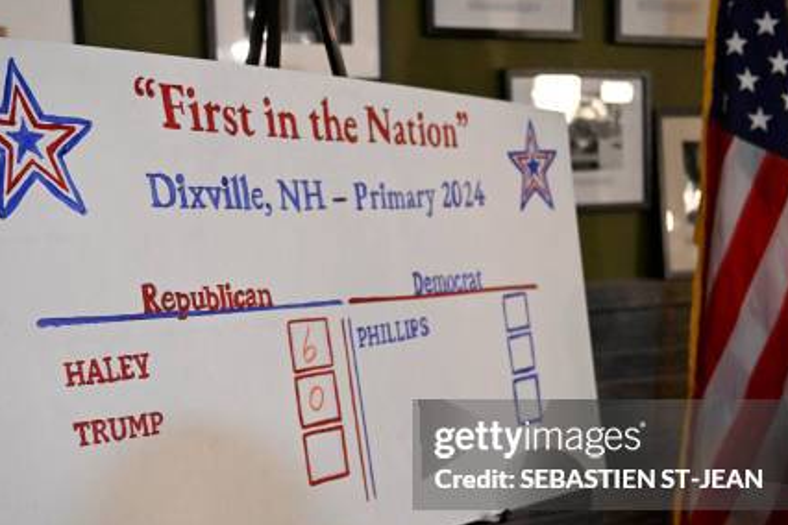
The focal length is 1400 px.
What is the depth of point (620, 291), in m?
3.104
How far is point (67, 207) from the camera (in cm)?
191.9
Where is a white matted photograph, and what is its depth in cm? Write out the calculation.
Position in the image: (679, 189)
Opposite edges: (677, 276), (679, 113)
Size in pixels = sqrt((679 - 677)^2 + (276 - 113)^2) = 163 px
Actual size: about 37.8 cm
Depth = focal length * actual size / size in pixels = 1400 * 37.8 / 163 = 324.7 cm
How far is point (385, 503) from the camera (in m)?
2.225
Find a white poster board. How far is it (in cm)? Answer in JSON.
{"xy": [263, 294], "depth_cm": 209.5}
